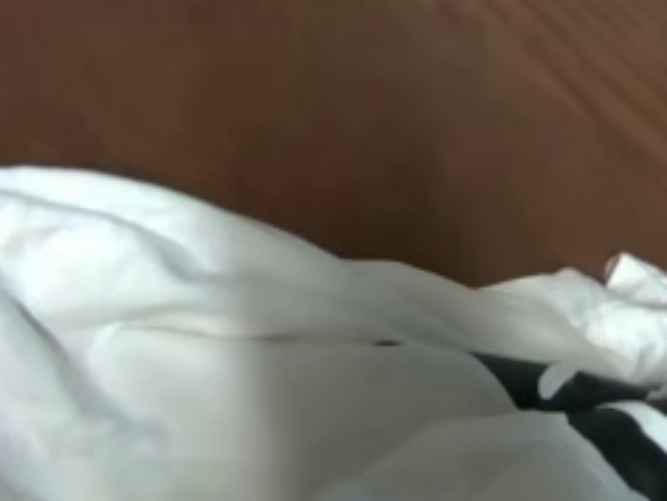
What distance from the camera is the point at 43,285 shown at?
0.837ft

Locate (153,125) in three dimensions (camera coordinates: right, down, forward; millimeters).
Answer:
(-52, -37, 302)

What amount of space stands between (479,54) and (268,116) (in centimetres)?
8.7

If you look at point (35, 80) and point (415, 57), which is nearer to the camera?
point (35, 80)

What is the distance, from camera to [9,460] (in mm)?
244

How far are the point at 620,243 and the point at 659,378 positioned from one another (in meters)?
0.055

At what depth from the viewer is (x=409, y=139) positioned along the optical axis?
32.3 cm

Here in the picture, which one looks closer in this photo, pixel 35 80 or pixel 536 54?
pixel 35 80

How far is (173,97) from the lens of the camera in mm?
307

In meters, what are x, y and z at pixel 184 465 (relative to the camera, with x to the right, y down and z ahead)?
(-0.038, 0.057, 0.250)

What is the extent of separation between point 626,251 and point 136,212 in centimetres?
17.0

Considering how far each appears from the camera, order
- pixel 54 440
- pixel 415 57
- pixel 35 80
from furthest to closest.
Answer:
1. pixel 415 57
2. pixel 35 80
3. pixel 54 440

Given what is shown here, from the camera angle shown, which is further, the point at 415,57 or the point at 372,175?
the point at 415,57

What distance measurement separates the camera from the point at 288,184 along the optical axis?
304 mm

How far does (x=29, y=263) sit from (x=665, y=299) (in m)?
0.203

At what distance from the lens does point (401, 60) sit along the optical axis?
0.336 meters

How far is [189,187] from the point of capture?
0.970 ft

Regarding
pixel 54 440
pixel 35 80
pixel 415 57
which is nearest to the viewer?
pixel 54 440

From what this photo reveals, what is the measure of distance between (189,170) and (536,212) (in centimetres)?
11.7

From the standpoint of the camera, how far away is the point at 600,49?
36.5cm

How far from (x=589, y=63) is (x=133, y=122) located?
0.569ft

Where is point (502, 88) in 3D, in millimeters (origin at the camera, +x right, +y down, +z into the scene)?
(63, -60, 343)

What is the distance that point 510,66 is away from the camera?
0.349 m
